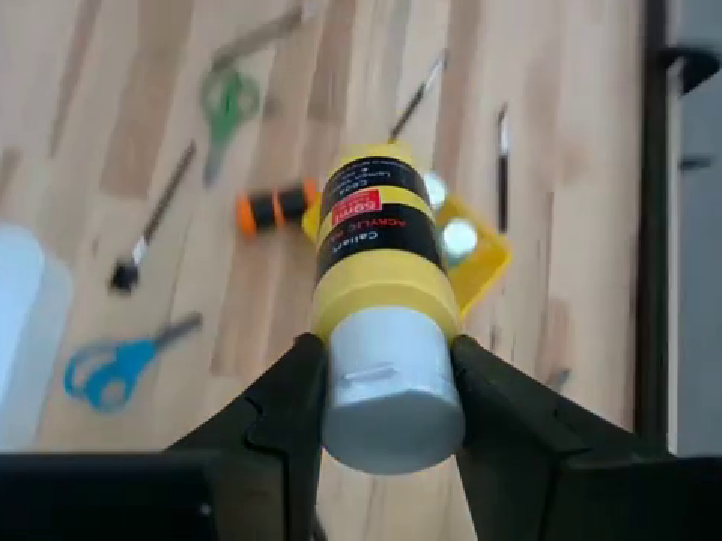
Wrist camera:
What is wider in real life, the yellow paint bottle or the white cap at <394, 414>?

The yellow paint bottle.

Given that the white cap at <394, 414> won't move, must the blue scissors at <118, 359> go left or right to reach it?

Right.

Thinking about the blue scissors, would the yellow paint bottle need to go farther away from the camera or closer to the camera to end up in the same spot?

Farther.

In image coordinates, must the white cap at <394, 414> move up or down to reach the yellow paint bottle?

Up.

With respect to the camera, is the white cap at <394, 414> moved farther or closer when it's brought to the blue scissors?

Farther.

